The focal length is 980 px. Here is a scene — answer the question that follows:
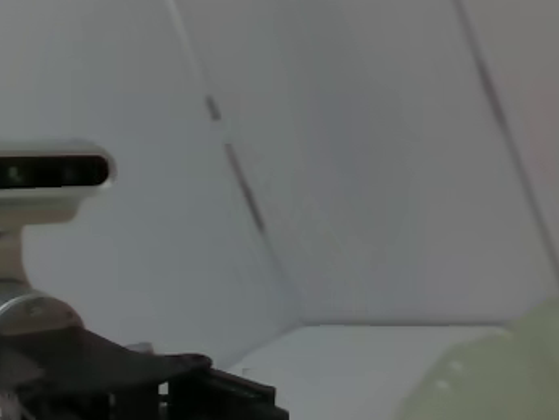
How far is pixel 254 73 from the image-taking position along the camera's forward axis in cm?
100.9

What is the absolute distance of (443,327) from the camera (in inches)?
36.10

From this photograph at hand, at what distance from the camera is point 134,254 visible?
3.433 feet

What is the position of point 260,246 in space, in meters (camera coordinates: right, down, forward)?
(-0.021, 0.042, 1.120)

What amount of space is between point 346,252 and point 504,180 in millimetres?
250

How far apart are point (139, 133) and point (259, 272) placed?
21.1 centimetres

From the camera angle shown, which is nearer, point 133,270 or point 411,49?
point 411,49

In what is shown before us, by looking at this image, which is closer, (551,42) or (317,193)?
(551,42)

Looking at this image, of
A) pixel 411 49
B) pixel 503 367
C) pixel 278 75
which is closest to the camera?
pixel 503 367

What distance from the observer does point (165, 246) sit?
1.064 m

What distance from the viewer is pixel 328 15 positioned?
878mm

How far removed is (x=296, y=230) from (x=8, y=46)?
36.0 cm

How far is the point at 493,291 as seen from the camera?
0.849 metres

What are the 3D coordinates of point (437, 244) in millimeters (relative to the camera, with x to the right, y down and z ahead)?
(140, 31, 884)

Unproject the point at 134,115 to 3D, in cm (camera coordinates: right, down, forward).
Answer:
(-15.7, -10.3, 105.3)

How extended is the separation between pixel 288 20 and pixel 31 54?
0.276 metres

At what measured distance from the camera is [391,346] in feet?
3.028

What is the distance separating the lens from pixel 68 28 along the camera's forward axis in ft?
3.345

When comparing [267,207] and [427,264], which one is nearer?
[427,264]

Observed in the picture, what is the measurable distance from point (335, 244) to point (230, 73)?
0.216 meters

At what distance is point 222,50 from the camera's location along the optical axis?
104.0cm

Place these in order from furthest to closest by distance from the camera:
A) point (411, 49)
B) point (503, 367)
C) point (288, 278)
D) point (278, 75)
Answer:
point (288, 278)
point (278, 75)
point (411, 49)
point (503, 367)

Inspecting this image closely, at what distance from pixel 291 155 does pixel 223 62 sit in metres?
0.130
